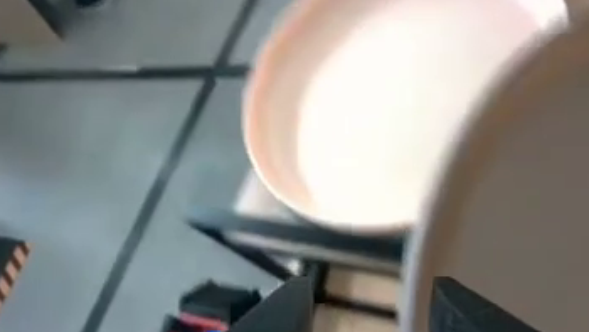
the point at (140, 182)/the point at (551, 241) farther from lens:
The point at (140, 182)
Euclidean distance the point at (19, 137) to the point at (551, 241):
3.0 m
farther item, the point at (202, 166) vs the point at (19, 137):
The point at (19, 137)
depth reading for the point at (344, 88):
0.3 m
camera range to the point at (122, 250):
2.0 m
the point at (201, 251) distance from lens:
1.8 m
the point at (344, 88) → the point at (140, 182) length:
1.9 m
